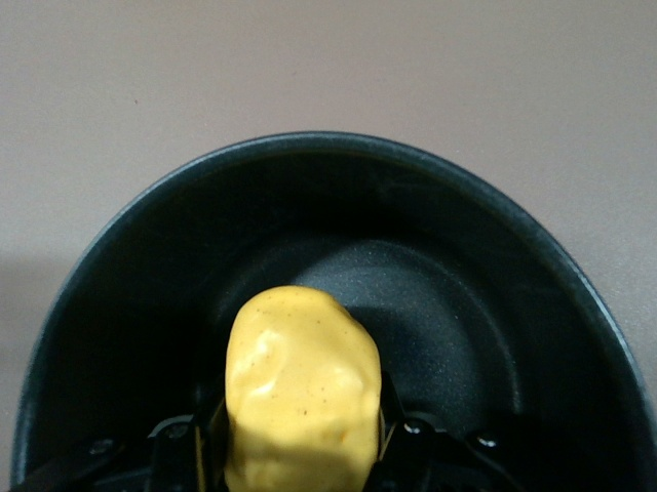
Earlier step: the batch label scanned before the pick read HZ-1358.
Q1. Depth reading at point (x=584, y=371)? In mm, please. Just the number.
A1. 107

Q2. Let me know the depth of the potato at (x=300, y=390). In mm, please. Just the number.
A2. 130

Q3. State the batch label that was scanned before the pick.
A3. HZ-1358

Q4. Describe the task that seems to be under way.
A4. The gripper seems to be putting a yellow, rounded object into a dark round pot or taking it out.

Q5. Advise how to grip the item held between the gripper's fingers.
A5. Hold it with gentle, even pressure on both sides, since its surface is smooth and rounded and could slip or dent.

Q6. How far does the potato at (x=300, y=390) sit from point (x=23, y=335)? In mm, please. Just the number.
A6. 202

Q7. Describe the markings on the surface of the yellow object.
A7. It is smooth and slightly lumpy, with small dark specks scattered over it.

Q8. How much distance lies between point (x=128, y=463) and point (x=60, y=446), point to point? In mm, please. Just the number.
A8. 48

